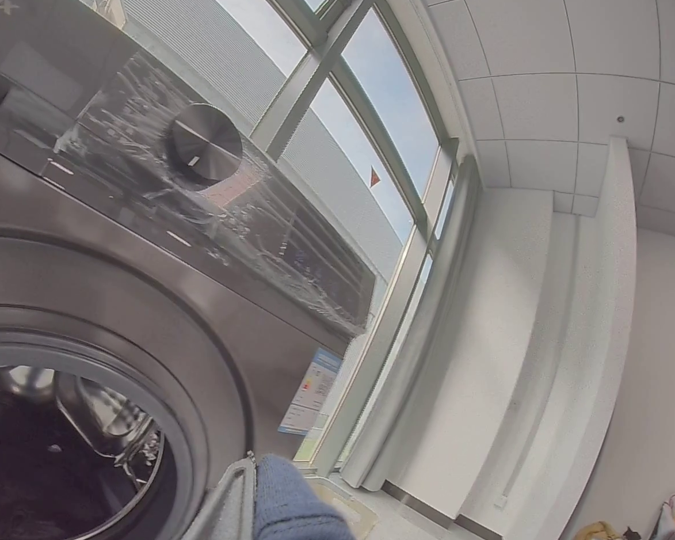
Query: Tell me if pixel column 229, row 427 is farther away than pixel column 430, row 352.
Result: no
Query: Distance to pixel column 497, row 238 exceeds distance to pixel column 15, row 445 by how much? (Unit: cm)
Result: 235.1
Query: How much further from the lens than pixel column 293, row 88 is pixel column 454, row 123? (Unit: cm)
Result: 121.5
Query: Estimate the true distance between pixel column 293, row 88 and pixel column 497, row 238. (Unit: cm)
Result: 216.6
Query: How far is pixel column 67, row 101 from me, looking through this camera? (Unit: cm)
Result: 11.5
